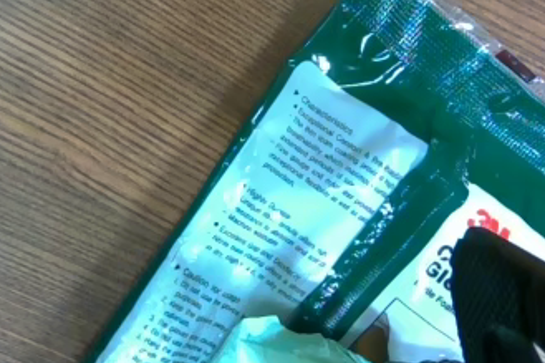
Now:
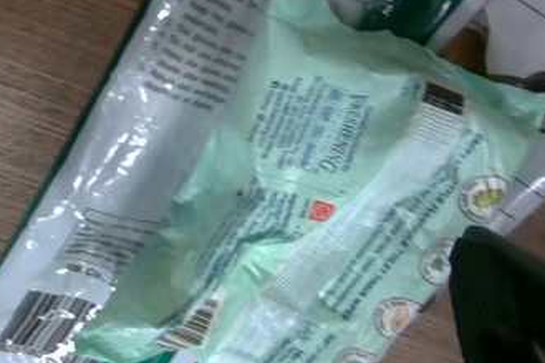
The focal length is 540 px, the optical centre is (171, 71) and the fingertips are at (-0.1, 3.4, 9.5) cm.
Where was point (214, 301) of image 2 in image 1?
out of view
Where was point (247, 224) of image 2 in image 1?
out of view
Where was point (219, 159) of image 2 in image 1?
out of view
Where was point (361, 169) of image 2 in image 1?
out of view
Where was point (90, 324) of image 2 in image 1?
out of view
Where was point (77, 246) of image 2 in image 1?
out of view
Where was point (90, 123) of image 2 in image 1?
out of view
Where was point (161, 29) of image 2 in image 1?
[145, 322]
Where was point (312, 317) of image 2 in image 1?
out of view
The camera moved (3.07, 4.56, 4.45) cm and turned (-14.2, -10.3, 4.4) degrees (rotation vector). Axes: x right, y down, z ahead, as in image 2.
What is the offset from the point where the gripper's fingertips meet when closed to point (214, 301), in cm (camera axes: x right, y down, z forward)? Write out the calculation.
In image 1: out of view, so can't triangulate
Depth ≈ 14.4 cm
Right of the camera = (x - centre x) * depth / focal length = (214 - 171) * 14.4 / 540 = 1.1 cm
Down from the camera = (y - centre y) * depth / focal length = (301 - 71) * 14.4 / 540 = 6.1 cm
Offset = (right, down, depth) - fingertips = (1.1, 6.1, 14.4) - (-0.1, 3.4, 9.5) = (1.2, 2.7, 4.9) cm
Between the fingers? no
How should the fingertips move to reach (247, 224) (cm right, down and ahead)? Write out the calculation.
In image 1: out of view, so can't triangulate
Depth ≈ 13.4 cm
Right of the camera = (x - centre x) * depth / focal length = (247 - 171) * 13.4 / 540 = 1.9 cm
Down from the camera = (y - centre y) * depth / focal length = (224 - 71) * 13.4 / 540 = 3.8 cm
Offset = (right, down, depth) - fingertips = (1.9, 3.8, 13.4) - (-0.1, 3.4, 9.5) = (2.0, 0.4, 3.9) cm
Between the fingers? no
